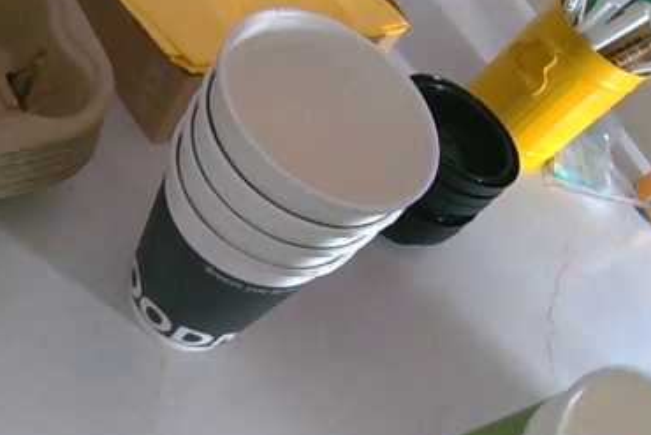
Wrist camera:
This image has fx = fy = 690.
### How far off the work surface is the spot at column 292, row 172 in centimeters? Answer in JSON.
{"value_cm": 15.5}

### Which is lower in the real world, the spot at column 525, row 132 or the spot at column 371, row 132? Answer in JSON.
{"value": "spot at column 525, row 132"}

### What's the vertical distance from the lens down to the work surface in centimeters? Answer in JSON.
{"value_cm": 30.6}

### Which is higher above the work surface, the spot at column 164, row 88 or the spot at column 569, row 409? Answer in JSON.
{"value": "spot at column 569, row 409"}

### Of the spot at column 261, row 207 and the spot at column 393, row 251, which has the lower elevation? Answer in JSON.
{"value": "spot at column 393, row 251"}

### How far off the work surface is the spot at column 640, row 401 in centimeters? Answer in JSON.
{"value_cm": 17.0}

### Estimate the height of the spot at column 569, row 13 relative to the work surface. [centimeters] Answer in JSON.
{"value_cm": 11.8}

